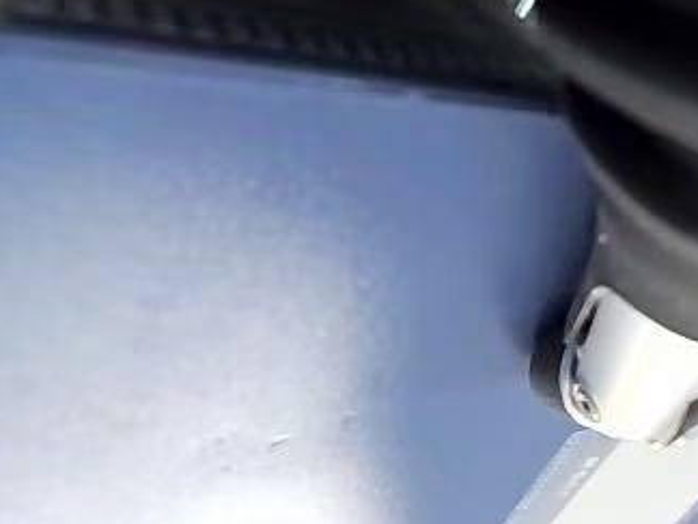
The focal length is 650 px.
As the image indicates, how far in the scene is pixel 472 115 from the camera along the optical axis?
0.240ft

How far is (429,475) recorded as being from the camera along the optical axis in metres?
0.117

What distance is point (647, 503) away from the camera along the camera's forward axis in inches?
5.92

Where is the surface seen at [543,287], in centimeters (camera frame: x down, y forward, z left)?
(0.4, 9.3, -2.9)

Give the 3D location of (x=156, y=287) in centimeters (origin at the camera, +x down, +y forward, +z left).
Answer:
(0.3, 7.8, 2.2)

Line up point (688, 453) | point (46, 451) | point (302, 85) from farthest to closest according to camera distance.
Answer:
point (688, 453) > point (46, 451) > point (302, 85)

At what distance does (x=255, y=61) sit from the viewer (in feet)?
0.216

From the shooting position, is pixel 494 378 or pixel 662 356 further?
pixel 494 378

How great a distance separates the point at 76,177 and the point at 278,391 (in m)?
0.040

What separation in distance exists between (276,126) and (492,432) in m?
0.070

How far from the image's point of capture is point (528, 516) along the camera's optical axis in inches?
5.40

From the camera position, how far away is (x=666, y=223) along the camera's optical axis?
2.64 inches

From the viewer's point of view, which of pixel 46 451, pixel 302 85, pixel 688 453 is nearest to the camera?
pixel 302 85

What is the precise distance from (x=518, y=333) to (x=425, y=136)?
39 mm

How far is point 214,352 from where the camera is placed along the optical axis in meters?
0.086

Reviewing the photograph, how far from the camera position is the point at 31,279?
0.074 m

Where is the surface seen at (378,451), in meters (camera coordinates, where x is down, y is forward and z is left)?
(0.032, 0.108, -0.005)

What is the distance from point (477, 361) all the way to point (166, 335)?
4.6 cm

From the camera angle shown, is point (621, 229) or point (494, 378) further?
point (494, 378)

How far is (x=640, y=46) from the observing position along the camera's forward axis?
5.9cm

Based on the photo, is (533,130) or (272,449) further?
(272,449)

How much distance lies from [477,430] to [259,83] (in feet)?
0.237
